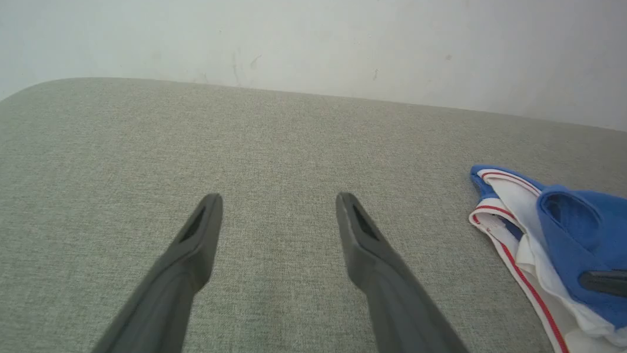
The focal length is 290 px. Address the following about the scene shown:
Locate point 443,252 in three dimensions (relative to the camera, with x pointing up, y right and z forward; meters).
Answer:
(-0.053, 0.090, 0.213)

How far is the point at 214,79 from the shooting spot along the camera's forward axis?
1.819ft

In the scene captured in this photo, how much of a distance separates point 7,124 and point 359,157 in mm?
371

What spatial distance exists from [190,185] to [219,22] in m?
0.388

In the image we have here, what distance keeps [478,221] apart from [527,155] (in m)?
0.149

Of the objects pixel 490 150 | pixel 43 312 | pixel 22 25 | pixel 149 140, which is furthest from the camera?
pixel 22 25

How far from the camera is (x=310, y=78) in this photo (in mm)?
563

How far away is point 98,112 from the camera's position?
303 millimetres

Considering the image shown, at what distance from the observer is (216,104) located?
352 millimetres

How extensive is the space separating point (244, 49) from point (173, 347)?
542 millimetres

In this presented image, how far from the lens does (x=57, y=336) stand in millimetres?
144

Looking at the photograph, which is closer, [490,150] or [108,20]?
[490,150]

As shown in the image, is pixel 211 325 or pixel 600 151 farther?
pixel 600 151

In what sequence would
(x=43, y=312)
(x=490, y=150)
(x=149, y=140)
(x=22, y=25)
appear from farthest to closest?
(x=22, y=25) → (x=490, y=150) → (x=149, y=140) → (x=43, y=312)

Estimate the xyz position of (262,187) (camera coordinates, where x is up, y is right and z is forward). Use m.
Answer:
(-0.009, -0.042, 0.236)

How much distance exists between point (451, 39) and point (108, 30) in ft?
2.053

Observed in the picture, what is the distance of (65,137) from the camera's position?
0.260 m

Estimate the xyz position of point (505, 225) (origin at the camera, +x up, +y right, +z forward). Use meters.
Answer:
(-0.037, 0.145, 0.232)

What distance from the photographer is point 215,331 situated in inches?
6.17

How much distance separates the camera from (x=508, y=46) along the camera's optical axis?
0.542 m

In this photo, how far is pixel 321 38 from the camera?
515 mm

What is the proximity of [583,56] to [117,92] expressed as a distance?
0.806m

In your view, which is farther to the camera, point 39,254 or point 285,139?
point 285,139
